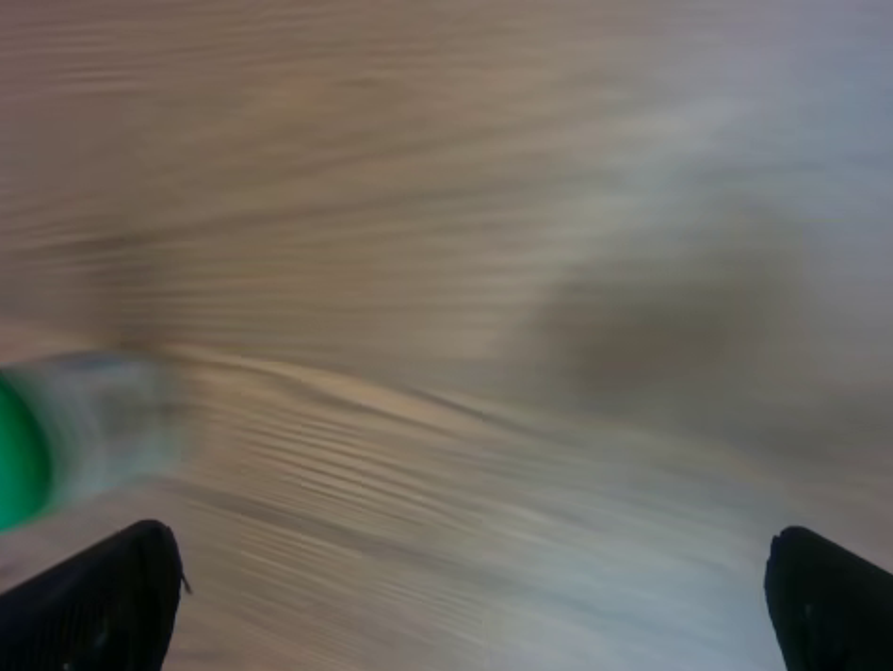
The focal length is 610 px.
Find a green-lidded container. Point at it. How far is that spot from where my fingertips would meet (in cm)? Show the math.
Where the fingertips would meet: pixel (475, 561), depth: about 9.5 cm
Green-lidded container: pixel (36, 432), depth: about 23.9 cm
Forward = object depth - fingertip depth = 23.9 - 9.5 = 14.4 cm
Right of the fingertips: about -17.3 cm
Down from the fingertips: about 0.3 cm
Total distance = sqrt(forward^2 + right^2 + down^2) = sqrt(14.4^2 + (-17.3)^2 + 0.3^2) = 22.5 cm
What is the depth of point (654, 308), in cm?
21.3
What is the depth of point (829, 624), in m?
0.080
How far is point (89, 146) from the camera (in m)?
0.306
